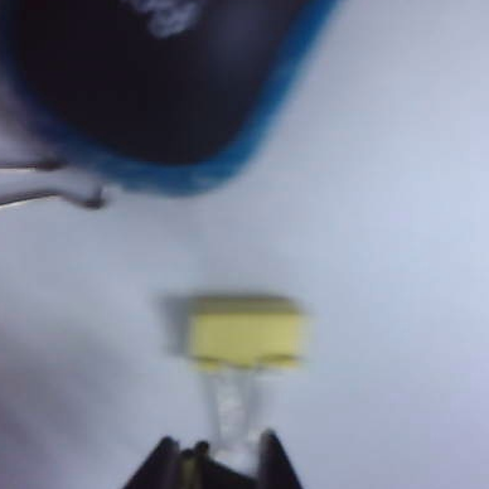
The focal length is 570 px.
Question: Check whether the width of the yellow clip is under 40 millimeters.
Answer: yes

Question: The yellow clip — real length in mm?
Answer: roughly 26 millimeters

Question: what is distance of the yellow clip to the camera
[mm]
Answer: roughly 130 millimeters

